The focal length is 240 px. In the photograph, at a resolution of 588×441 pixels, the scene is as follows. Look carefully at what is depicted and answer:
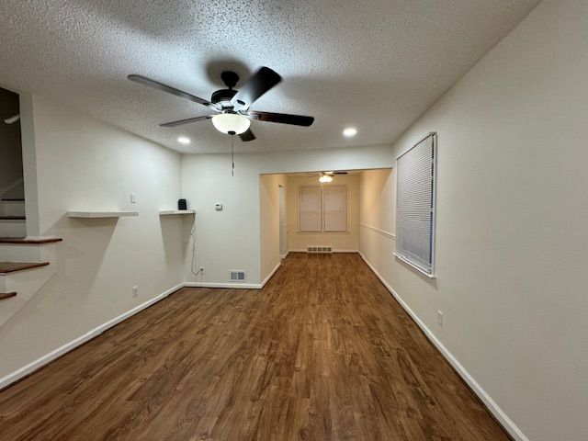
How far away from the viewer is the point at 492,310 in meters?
1.57

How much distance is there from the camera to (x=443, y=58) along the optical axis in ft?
5.38

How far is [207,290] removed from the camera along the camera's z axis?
416cm

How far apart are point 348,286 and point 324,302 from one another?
94cm

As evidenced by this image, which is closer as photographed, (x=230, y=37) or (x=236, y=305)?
(x=230, y=37)

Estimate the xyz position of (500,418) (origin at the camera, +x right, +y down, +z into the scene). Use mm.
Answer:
(1273, 1222, 1484)

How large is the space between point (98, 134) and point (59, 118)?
0.41m

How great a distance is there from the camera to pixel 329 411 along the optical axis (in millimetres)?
1626

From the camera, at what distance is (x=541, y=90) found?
1219 mm

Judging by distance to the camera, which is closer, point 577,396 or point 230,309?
point 577,396

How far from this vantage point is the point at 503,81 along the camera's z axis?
1.48 meters

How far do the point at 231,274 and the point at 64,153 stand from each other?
2747 mm

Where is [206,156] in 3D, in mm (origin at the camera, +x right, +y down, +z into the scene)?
(-1536, -1118, 4211)

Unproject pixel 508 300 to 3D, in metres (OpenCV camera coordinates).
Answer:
(1.29, 0.48, 1.44)

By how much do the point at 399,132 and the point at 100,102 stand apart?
3356 millimetres

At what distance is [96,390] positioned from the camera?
184 cm

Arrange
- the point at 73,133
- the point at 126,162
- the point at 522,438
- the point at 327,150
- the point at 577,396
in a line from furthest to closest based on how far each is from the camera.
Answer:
the point at 327,150
the point at 126,162
the point at 73,133
the point at 522,438
the point at 577,396

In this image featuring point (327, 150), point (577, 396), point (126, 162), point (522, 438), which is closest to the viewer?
point (577, 396)

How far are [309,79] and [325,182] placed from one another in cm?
539

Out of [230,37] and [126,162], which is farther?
[126,162]

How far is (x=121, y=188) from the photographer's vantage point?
299cm

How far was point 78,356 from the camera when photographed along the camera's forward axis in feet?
7.47

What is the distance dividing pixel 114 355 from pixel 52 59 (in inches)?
96.7
